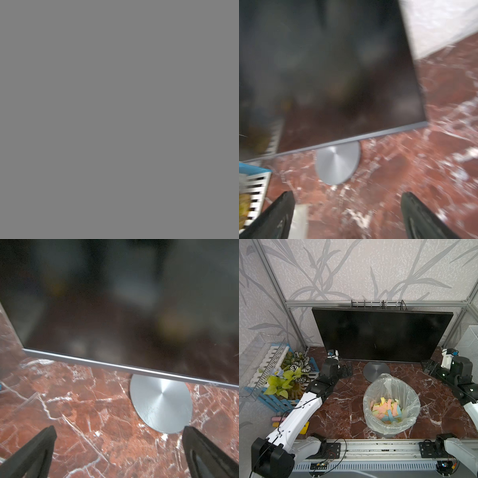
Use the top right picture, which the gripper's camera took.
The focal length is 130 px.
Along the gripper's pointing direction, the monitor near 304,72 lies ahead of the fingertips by 0.087 m.
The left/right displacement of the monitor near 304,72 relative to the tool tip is 0.046 m left.
